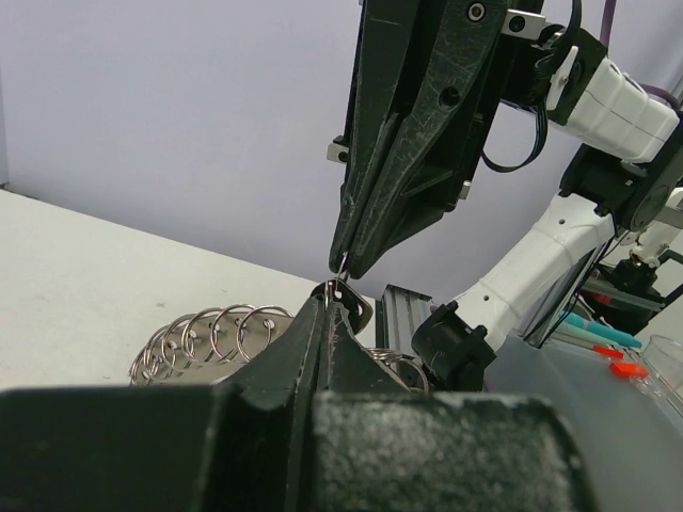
1. Using depth, how far is the spot at (416, 16) from the spot at (539, 209), in cm?
65.0 cm
2. Based on this photo, what's the distance between the spot at (311, 344) and the spot at (556, 267), in cm?
43.5 cm
3. Camera-to-spot at (658, 171) range, in cm?
41.5 cm
4. Note to self: check how much farther the spot at (539, 209) is from the camera than the spot at (416, 16). Answer in cm.
56.6 cm
5. Depth reading at the spot at (311, 344), in cm?
10.1 cm
6. how about the spot at (556, 267), is it farther than 90 cm from the camera
(yes/no)
No
7. Not the pixel distance, the real one: how far is the spot at (658, 171) from the spot at (461, 316), in cm?
24.5 cm
